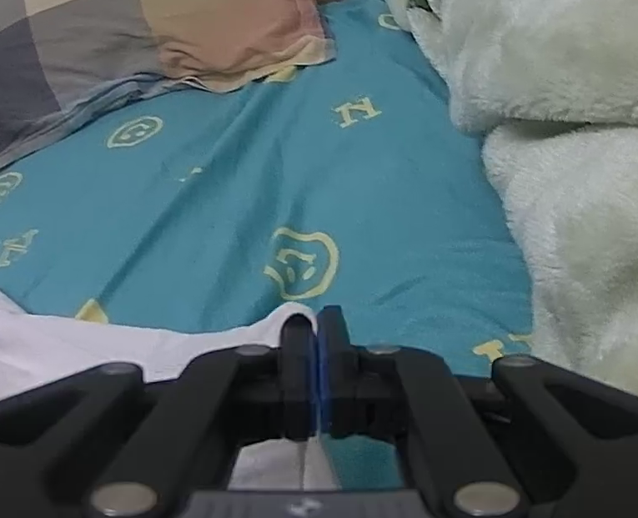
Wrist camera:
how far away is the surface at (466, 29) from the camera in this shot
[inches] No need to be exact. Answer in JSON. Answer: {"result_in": 13}
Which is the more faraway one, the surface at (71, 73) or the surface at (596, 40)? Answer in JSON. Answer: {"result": "surface at (71, 73)"}
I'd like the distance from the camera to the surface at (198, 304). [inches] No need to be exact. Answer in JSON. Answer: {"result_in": 17}
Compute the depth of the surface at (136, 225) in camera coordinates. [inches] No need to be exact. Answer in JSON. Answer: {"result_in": 21}
